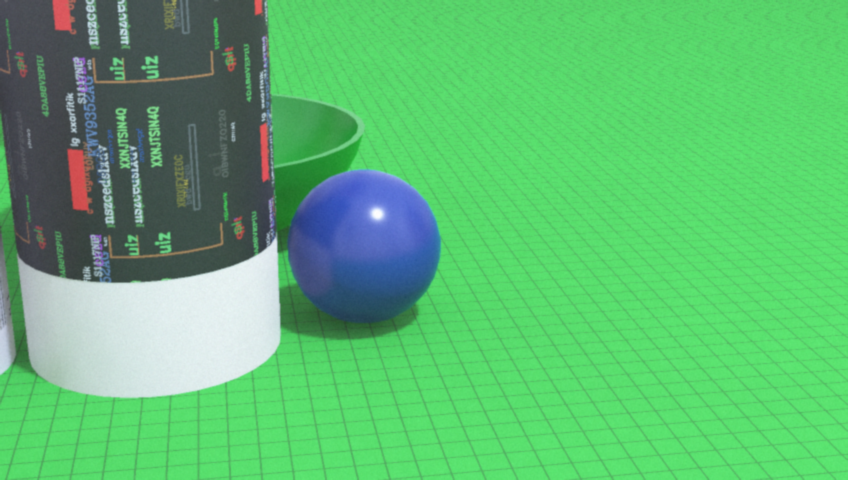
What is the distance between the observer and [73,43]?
345 millimetres

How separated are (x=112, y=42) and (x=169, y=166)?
41mm

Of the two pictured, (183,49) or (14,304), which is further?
(14,304)

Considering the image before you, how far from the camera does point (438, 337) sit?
0.429 metres

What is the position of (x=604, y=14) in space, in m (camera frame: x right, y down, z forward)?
(0.178, -0.222, 1.160)

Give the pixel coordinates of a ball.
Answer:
(364, 246)

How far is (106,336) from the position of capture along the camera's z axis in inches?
14.82

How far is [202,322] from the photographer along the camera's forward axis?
38.2 centimetres

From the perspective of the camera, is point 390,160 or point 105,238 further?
point 390,160

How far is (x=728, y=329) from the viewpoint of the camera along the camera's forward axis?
1.434 ft

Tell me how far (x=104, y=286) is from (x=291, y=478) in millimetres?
89

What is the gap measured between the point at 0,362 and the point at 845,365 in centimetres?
28.9

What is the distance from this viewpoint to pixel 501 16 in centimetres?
114.5

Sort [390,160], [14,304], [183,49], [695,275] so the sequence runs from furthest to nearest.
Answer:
1. [390,160]
2. [695,275]
3. [14,304]
4. [183,49]

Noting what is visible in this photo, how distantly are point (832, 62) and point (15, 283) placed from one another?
684mm

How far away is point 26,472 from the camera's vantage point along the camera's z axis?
0.339 m

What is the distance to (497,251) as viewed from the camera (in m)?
0.516

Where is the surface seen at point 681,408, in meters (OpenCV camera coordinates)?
(0.083, 0.054, 0.378)
